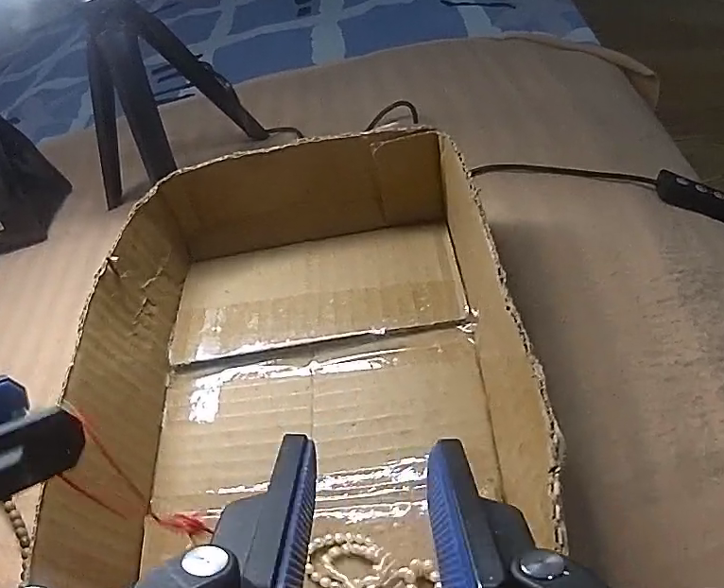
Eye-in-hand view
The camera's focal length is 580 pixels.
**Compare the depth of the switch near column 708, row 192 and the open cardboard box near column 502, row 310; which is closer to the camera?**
The open cardboard box is nearer the lens.

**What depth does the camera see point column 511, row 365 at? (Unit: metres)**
0.206 meters from the camera.

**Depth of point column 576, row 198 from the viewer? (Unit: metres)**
Approximately 0.328 meters.

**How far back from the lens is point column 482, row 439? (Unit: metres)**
Roughly 0.235 meters.

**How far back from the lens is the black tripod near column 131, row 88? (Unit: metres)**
The depth is 0.313 meters.

